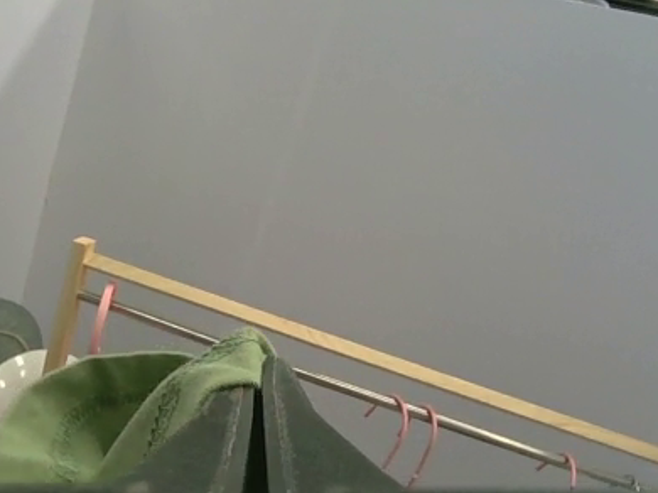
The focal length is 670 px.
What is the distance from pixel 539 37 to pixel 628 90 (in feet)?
0.395

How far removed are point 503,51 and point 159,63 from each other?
0.492m

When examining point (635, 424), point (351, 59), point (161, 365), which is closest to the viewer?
point (161, 365)

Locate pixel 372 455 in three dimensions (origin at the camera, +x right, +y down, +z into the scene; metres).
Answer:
(0.055, 0.268, 0.846)

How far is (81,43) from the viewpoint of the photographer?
3.462 feet

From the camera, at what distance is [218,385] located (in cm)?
12.5

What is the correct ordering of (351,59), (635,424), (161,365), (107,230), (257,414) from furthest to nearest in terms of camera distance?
1. (107,230)
2. (351,59)
3. (635,424)
4. (161,365)
5. (257,414)

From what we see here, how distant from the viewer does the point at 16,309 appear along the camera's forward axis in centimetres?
87.7

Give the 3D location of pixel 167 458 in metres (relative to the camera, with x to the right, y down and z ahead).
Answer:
(-0.022, 0.028, 0.086)

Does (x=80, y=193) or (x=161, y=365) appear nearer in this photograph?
(x=161, y=365)

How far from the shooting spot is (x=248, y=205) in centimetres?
95.0

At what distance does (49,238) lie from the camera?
3.502 feet

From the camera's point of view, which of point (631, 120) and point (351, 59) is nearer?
point (631, 120)

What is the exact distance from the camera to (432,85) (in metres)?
0.872

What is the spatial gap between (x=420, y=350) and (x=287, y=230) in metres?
0.245

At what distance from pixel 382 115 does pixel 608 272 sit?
339 mm

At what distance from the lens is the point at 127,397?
7.09 inches

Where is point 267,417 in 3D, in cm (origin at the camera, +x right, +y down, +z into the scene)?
(-1.0, 2.8, 10.5)

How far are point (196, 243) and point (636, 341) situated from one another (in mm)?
594

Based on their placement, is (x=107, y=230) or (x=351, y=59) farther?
(x=107, y=230)

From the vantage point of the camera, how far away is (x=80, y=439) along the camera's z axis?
0.575ft

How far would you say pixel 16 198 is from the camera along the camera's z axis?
1.032m

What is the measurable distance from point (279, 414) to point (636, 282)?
2.578 ft
